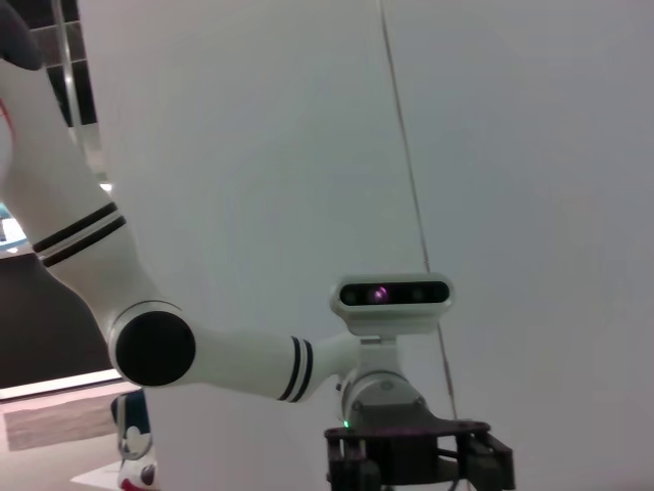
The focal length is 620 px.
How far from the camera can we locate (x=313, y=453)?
77.6 centimetres

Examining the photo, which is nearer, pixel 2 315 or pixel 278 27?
pixel 278 27

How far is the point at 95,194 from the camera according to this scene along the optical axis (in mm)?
474

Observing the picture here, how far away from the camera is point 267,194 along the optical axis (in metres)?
0.783

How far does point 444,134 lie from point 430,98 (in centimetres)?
4.8

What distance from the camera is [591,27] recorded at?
2.597 feet

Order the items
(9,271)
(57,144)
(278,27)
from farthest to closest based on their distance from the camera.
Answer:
(9,271)
(278,27)
(57,144)

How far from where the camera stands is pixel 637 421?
78.9cm

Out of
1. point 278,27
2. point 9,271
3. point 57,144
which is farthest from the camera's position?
point 9,271

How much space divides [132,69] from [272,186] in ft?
0.745

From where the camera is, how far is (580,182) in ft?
2.601

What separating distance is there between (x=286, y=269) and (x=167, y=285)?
5.95 inches

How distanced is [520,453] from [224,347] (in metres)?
0.459

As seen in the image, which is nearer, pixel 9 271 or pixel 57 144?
pixel 57 144

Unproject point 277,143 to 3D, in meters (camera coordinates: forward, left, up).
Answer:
(0.783, 0.072, 0.131)

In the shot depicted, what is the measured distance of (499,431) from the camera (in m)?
0.786

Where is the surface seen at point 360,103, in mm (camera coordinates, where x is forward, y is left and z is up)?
(784, -33, 181)

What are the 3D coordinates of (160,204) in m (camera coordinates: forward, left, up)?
(0.781, 0.218, 0.054)

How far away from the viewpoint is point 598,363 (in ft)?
2.592

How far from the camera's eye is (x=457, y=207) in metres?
0.788

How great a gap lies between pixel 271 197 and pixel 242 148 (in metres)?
0.072

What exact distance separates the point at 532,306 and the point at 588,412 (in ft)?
0.492

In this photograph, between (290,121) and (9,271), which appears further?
(9,271)
